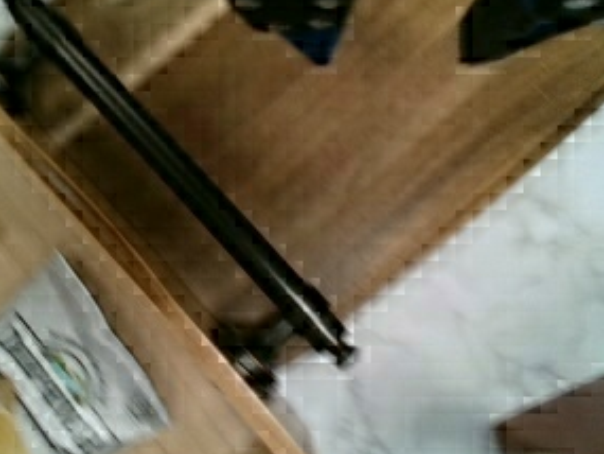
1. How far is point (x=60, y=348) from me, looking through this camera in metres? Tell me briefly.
Approximately 0.388 m.
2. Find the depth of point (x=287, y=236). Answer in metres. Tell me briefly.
Roughly 0.441 m from the viewpoint.
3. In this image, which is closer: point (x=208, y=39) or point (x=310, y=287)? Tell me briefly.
Closer: point (x=310, y=287)
